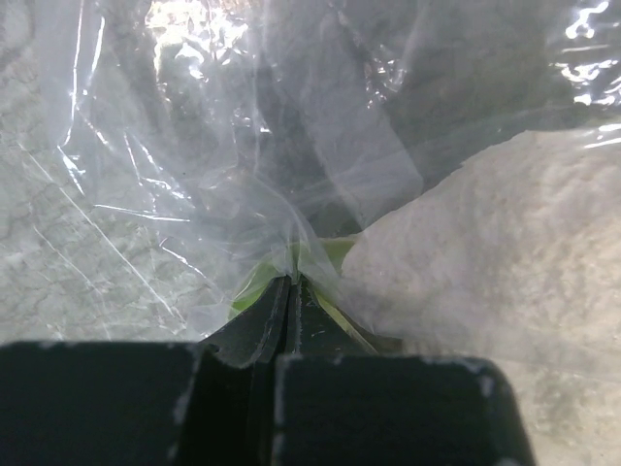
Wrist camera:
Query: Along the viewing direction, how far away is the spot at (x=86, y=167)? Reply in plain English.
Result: Approximately 13.5cm.
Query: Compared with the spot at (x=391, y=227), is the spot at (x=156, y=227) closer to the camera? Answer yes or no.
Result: No.
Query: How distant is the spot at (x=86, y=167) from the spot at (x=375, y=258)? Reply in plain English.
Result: ~10.6cm
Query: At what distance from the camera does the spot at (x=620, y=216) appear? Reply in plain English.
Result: About 7.9cm.
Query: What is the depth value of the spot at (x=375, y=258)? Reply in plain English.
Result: Looks like 11.3cm.
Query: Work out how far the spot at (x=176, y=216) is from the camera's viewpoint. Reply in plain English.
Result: 14.6cm or so.
